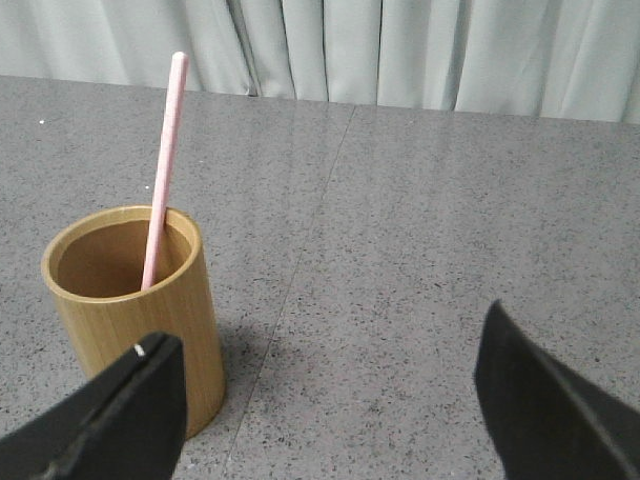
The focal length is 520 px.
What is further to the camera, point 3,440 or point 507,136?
point 507,136

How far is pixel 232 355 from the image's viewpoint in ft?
1.267

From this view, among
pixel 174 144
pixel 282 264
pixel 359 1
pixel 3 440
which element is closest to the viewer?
pixel 3 440

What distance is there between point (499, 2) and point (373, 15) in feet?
0.503

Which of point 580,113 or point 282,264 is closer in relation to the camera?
point 282,264

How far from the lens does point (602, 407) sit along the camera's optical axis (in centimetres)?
8.0

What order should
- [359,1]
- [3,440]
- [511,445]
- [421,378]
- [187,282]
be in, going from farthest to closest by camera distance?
[359,1], [421,378], [187,282], [511,445], [3,440]

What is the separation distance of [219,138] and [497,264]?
37.8 centimetres

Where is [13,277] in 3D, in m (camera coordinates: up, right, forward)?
(-0.032, -0.266, 0.452)

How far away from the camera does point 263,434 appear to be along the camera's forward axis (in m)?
0.337

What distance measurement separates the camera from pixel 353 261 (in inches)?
18.48

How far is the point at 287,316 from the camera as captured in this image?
41.7 centimetres

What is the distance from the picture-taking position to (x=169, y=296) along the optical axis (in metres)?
0.264

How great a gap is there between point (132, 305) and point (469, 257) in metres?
0.317

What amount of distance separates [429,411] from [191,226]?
0.197 m

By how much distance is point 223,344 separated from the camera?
39.4 centimetres

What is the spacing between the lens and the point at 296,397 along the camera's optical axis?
0.359 meters

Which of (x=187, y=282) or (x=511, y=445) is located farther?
(x=187, y=282)

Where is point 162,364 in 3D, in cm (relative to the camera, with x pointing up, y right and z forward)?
(-2.4, -3.1, 10.2)

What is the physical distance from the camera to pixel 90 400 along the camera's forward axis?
8.5 centimetres

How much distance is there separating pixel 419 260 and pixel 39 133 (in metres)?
0.520

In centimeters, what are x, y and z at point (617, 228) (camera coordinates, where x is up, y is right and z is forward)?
(1.1, 28.7, 50.6)

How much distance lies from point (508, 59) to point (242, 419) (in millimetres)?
561
